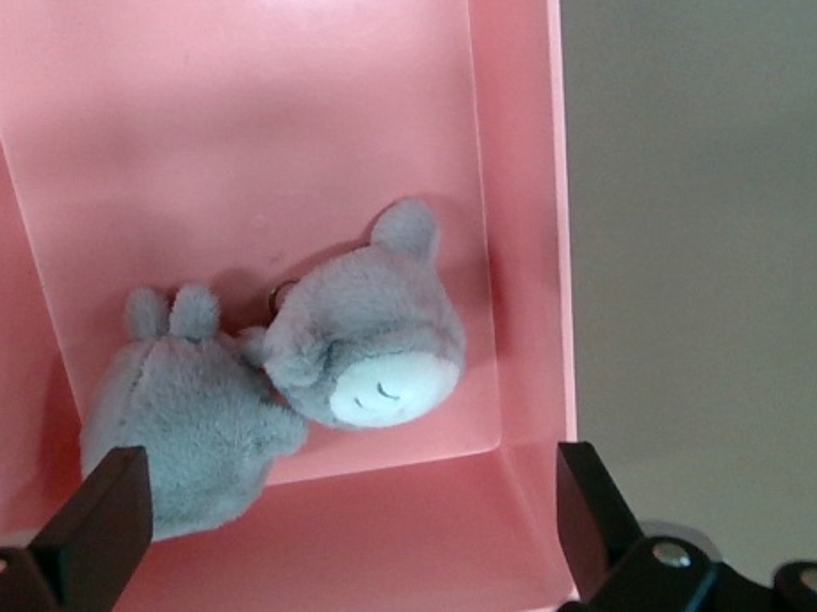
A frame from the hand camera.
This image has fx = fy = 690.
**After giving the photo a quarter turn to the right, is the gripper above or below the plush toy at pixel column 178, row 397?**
below

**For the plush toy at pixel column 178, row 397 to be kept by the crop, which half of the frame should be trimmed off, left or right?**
right

